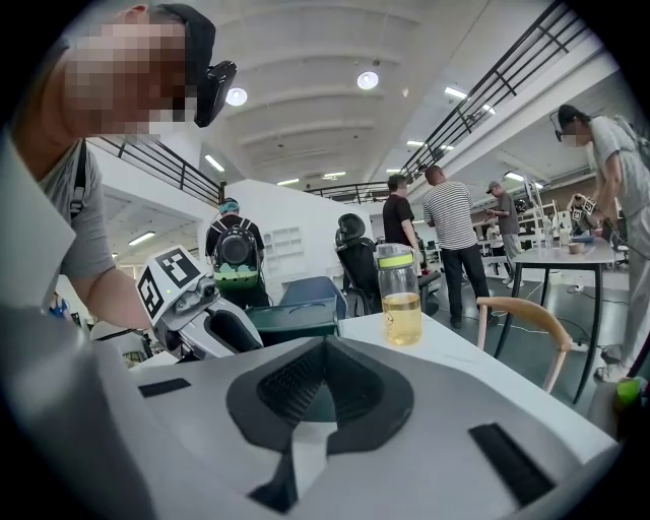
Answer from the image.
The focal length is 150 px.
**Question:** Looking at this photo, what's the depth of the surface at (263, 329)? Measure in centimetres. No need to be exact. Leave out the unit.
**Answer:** 25

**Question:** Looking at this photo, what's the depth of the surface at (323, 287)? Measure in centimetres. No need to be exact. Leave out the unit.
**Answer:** 99

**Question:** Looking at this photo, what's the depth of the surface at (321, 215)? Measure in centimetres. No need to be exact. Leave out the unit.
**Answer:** 388

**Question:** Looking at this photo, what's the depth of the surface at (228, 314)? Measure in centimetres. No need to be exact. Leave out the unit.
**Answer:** 20

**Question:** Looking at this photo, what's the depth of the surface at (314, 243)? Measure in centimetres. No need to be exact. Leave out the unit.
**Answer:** 387

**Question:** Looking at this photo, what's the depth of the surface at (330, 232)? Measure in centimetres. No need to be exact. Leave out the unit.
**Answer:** 390

